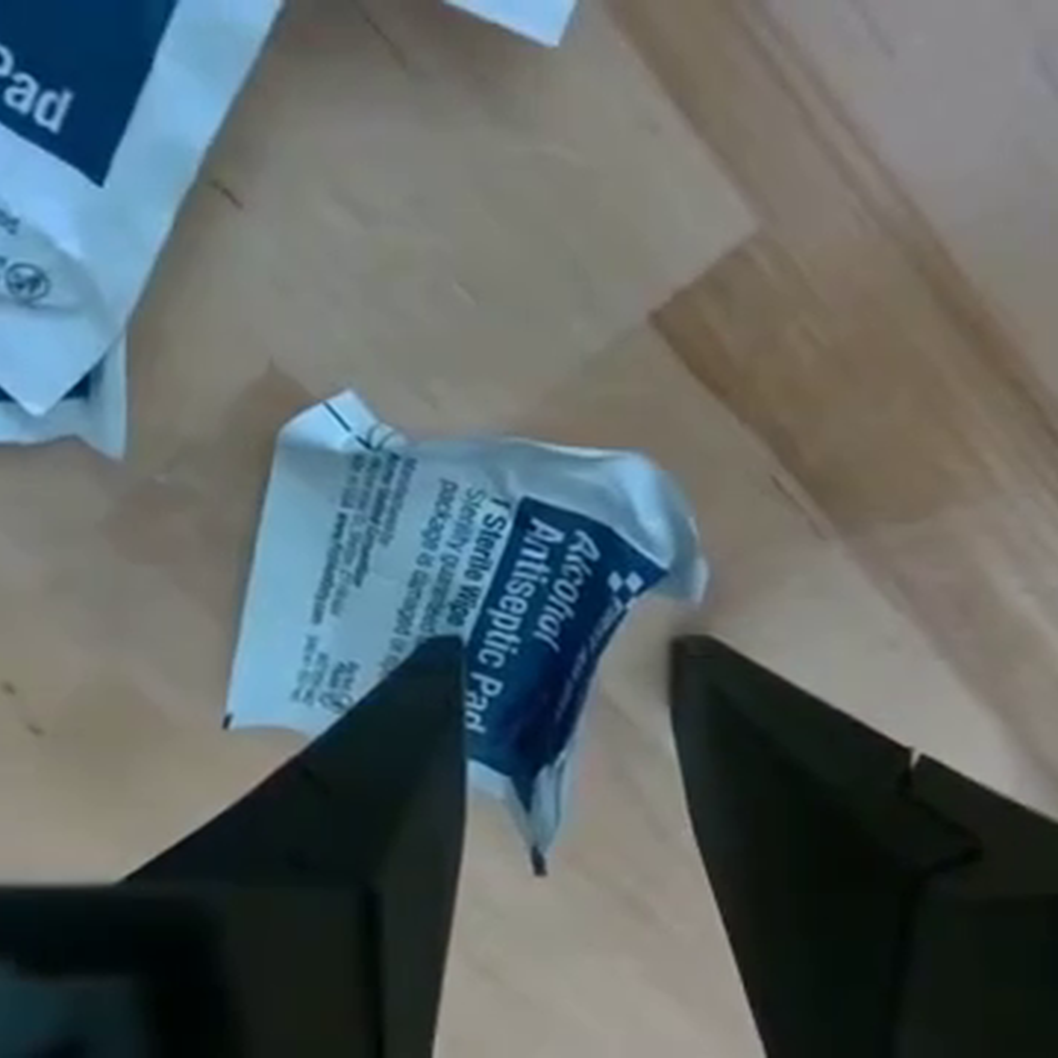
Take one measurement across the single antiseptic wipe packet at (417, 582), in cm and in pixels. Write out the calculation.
Physical size ≈ 4.0 cm
Edges: (261, 510), (597, 666)
Size in the image = √((597 − 261)² + (666 − 510)²) = 370 px
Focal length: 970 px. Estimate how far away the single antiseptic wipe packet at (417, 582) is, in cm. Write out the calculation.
Depth = focal length × physical size / size in the image = 970 × 4.0 / 370 = 10.5 cm
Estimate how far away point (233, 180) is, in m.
0.09
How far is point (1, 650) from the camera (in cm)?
11.2
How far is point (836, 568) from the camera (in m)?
0.10
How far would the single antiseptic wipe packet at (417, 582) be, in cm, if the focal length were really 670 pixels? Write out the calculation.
Depth = focal length × physical size / size in the image = 670 × 4.0 / 370 = 7.2 cm
